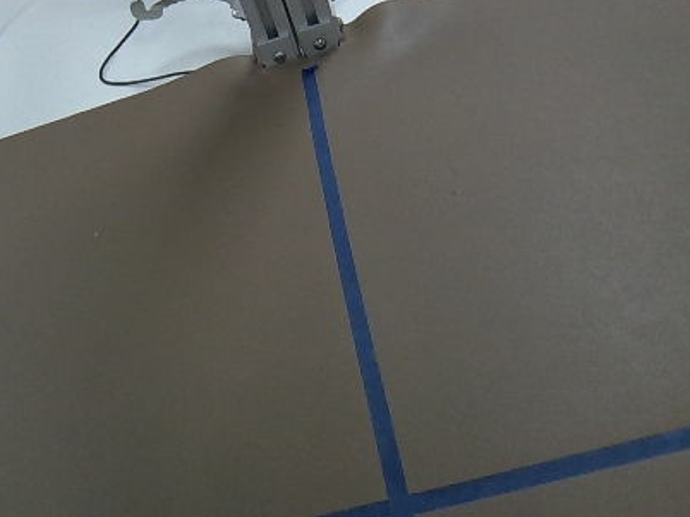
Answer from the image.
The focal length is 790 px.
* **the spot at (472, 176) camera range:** 19 inches
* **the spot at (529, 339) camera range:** 16 inches
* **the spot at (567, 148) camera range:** 19 inches
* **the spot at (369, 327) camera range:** 17 inches
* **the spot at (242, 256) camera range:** 19 inches
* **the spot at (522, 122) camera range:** 20 inches
